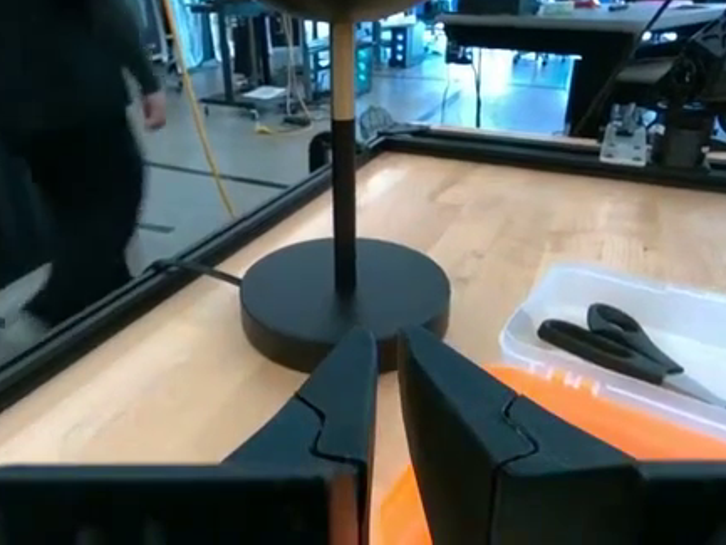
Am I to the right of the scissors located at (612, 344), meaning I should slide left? no
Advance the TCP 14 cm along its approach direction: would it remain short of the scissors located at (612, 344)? yes
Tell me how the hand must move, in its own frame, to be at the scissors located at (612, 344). right by 16.5 cm / down by 11.6 cm / forward by 20.1 cm
